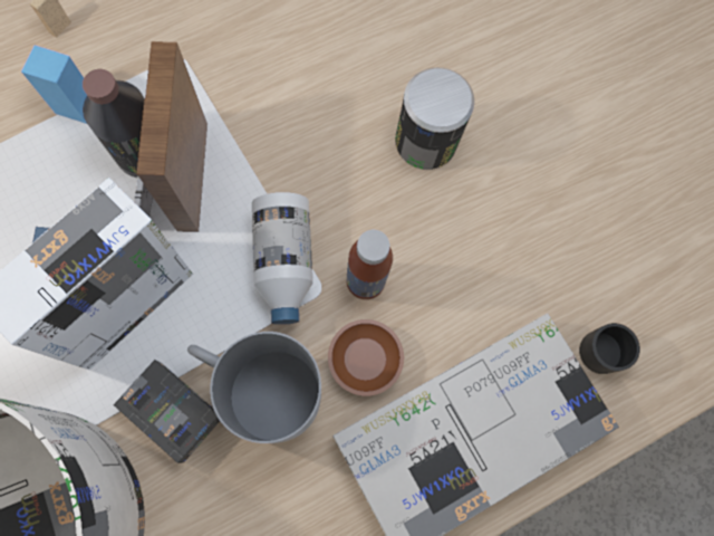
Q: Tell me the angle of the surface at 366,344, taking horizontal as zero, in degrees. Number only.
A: 2
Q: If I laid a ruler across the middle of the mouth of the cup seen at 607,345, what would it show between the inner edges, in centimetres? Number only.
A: 4.4
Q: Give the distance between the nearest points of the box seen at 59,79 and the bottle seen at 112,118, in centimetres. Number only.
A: 4.4
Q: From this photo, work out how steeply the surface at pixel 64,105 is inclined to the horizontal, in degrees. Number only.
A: 90
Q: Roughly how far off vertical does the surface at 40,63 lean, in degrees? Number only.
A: 90
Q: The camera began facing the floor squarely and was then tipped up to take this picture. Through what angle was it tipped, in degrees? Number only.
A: 15
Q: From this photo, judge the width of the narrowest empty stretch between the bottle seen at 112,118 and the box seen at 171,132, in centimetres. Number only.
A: 1.6
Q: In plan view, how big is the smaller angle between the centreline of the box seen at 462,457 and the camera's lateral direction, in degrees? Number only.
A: 29
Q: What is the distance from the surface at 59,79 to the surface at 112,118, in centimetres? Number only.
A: 9.9
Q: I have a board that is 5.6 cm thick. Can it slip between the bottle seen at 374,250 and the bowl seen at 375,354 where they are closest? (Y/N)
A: N
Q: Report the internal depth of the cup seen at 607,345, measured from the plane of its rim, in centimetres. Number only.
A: 4.1
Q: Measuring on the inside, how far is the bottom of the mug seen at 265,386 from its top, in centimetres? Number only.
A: 11.9
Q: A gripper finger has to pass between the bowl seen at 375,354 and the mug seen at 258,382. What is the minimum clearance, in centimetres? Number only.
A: 1.4
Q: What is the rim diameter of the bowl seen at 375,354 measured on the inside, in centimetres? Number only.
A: 7.3
